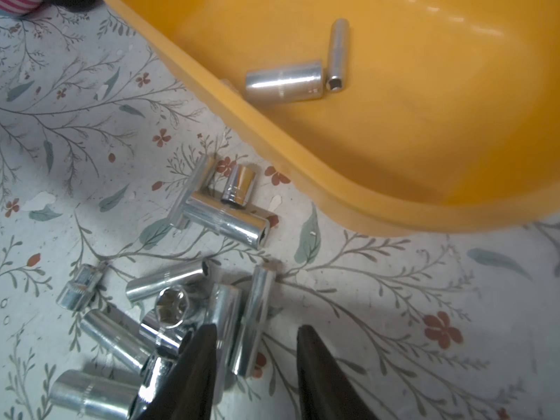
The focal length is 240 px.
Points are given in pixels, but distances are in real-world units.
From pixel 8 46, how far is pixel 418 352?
453 millimetres

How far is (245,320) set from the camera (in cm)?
11.9

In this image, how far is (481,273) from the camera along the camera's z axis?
0.120 metres

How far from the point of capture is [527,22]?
136 millimetres

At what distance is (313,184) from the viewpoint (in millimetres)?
73

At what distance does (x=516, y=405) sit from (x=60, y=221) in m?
0.266

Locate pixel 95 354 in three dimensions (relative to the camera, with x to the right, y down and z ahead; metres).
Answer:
(-0.108, 0.078, 0.127)

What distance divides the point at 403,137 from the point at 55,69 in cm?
31.3

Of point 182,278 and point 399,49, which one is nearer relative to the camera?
point 182,278

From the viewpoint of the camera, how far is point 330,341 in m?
0.117

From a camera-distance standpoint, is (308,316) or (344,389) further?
(308,316)

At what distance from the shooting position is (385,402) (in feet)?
0.356

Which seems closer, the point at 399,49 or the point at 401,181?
the point at 401,181

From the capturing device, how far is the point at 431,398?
0.108 metres

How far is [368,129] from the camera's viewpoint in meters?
0.144

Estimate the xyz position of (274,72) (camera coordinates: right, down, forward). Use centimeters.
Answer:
(-0.4, -7.9, 14.4)

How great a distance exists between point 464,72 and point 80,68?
1.003ft
